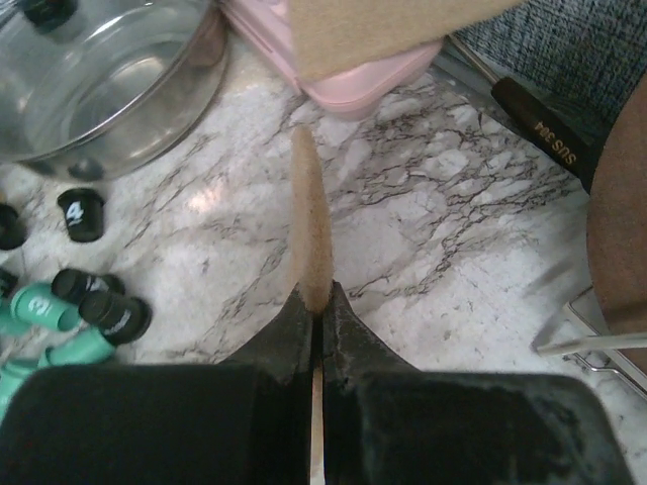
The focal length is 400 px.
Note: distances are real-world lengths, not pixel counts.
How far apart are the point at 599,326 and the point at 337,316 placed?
0.161 meters

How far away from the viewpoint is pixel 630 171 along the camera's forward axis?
15.5cm

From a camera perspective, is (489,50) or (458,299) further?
(489,50)

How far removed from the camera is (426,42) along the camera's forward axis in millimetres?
270

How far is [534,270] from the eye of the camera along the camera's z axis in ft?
0.787

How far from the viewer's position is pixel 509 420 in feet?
0.101

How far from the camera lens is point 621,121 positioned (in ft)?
0.499

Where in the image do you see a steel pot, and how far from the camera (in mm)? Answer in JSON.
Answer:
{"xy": [111, 80], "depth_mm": 451}

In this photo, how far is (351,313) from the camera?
11.0cm

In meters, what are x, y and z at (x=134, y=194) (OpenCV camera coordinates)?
(-0.176, -0.046, 0.364)

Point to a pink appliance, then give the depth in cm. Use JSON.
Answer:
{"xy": [375, 78], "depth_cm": 27.2}

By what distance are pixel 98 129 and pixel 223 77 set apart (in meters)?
0.149

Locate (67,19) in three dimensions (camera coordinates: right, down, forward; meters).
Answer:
(-0.213, -0.186, 0.324)

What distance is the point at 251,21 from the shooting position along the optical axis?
1.109ft

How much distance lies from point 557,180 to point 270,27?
241 millimetres

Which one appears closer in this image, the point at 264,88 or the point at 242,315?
the point at 242,315

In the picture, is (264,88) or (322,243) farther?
(264,88)

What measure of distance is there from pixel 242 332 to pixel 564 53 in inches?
12.73

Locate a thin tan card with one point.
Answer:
(310, 222)

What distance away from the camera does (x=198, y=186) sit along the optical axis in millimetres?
346
